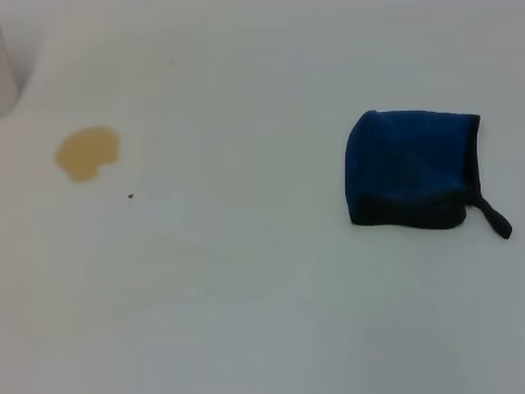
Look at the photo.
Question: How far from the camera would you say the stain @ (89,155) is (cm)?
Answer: around 62.3 cm

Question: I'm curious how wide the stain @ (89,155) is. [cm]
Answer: around 6.1 cm

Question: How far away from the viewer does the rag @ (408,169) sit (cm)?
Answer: around 60.8 cm

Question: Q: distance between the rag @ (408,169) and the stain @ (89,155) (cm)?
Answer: around 27.8 cm

